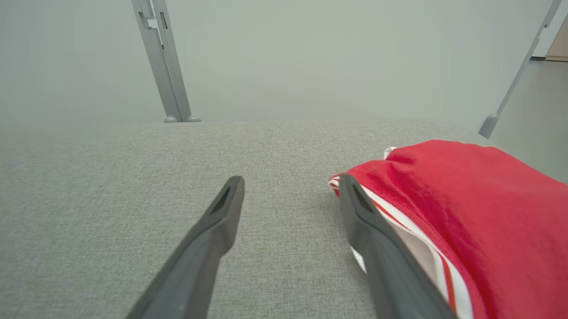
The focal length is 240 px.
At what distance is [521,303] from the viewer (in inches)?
5.04

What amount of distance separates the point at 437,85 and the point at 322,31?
0.39 meters

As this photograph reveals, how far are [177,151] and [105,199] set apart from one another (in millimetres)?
100

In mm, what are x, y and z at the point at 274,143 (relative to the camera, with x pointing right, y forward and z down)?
(-13, 334, -22)

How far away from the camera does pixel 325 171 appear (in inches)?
11.02

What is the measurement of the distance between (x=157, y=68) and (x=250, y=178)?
1.750 feet

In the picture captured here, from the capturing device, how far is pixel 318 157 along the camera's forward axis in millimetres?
305

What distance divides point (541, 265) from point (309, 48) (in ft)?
1.97

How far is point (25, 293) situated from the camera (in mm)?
159

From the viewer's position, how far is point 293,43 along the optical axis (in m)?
0.61

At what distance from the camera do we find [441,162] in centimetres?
19.8

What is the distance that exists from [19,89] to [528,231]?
1.05 m

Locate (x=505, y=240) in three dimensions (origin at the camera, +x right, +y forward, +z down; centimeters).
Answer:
(14.1, 14.6, 5.1)

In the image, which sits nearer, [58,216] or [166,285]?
[166,285]

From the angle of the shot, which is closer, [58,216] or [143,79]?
[58,216]

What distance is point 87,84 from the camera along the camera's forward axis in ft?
2.07

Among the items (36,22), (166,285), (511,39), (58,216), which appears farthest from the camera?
(511,39)

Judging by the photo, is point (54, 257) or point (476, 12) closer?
point (54, 257)

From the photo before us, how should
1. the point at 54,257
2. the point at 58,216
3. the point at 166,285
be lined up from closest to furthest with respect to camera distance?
the point at 166,285 → the point at 54,257 → the point at 58,216

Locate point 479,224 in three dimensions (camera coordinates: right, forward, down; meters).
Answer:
(0.129, 0.154, 0.043)

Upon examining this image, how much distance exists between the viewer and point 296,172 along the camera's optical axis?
27.6 cm

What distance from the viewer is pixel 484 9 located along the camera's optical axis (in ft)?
1.92

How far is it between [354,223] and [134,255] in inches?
7.28
